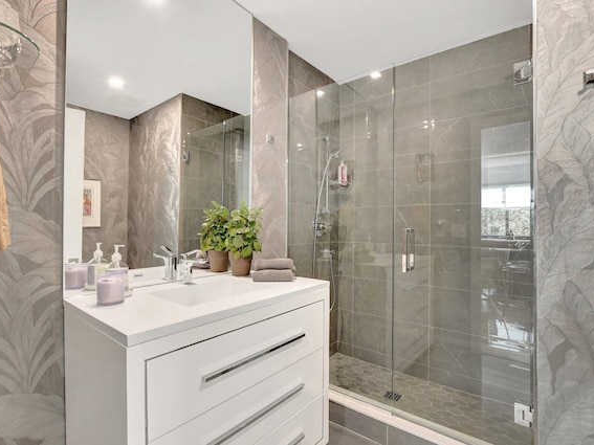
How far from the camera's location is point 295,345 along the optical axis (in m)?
1.32

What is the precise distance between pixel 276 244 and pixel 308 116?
39.7 inches

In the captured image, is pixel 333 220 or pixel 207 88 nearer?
pixel 207 88

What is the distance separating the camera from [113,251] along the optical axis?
132cm

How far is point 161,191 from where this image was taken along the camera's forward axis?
146 cm

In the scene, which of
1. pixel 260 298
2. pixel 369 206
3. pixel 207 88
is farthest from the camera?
pixel 369 206

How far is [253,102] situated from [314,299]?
120 cm

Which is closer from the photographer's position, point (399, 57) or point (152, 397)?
point (152, 397)

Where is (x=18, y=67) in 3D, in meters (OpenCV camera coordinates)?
(-0.90, -0.50, 0.99)

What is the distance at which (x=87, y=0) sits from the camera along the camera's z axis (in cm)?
116

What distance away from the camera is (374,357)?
2468 mm

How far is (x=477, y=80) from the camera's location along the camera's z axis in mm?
2080

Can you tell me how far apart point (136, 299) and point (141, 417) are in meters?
0.45

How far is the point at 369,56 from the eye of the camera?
2315mm

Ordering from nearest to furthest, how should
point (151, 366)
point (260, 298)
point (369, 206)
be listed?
point (151, 366) → point (260, 298) → point (369, 206)

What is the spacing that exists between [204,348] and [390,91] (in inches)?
86.1

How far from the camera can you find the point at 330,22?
191 centimetres

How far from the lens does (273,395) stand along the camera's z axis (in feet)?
3.96

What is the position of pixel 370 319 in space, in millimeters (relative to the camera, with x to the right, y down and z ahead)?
(576, 771, 2512)

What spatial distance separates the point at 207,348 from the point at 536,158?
1495 millimetres

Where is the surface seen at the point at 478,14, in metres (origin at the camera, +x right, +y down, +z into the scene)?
(1.05, -1.21, 1.86)

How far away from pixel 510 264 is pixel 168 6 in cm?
233
